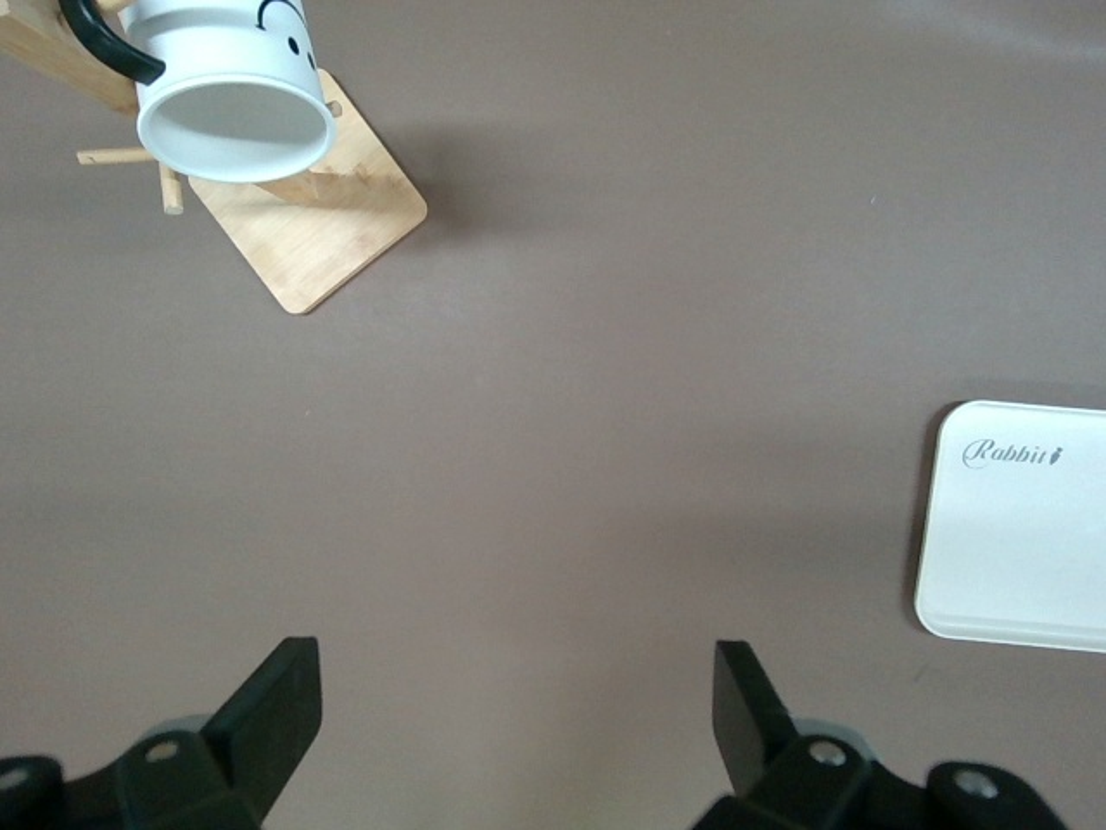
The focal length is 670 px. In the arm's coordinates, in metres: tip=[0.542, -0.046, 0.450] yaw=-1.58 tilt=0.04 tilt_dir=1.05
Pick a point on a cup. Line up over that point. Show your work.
Cup: pixel (232, 108)
Going straight down, the gripper lands at: (565, 456)
Gap right in the image ~ -0.151 m
Gap up in the image ~ 0.209 m
Image right, in the arm's axes = (cos(yaw), sin(yaw)) = (cos(-1.58), sin(-1.58)) = (-0.009, -1.000)
Image up, in the arm's axes = (-sin(yaw), cos(yaw)) = (1.000, -0.009)
Move = gap right * image right + gap up * image up = -0.151 * (-0.009, -1.000) + 0.209 * (1.000, -0.009) = (0.210, 0.149) m
New position = tip + move = (0.542, -0.046) + (0.210, 0.149) = (0.752, 0.103) m
Length of the move = sqrt(0.210**2 + 0.149**2) = 0.257 m
Lined up before moving (within 0.02 m)? 0.257 >= 0.02, so no
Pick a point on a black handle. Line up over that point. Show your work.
Black handle: pixel (94, 33)
Going straight down, the gripper lands at: (565, 456)
Gap right in the image ~ -0.186 m
Gap up in the image ~ 0.222 m
Image right, in the arm's axes = (cos(yaw), sin(yaw)) = (cos(-1.58), sin(-1.58)) = (-0.009, -1.000)
Image up, in the arm's axes = (-sin(yaw), cos(yaw)) = (1.000, -0.009)
Move = gap right * image right + gap up * image up = -0.186 * (-0.009, -1.000) + 0.222 * (1.000, -0.009) = (0.224, 0.184) m
New position = tip + move = (0.542, -0.046) + (0.224, 0.184) = (0.766, 0.138) m
Length of the move = sqrt(0.224**2 + 0.184**2) = 0.290 m
Lined up before moving (within 0.02 m)? 0.290 >= 0.02, so no
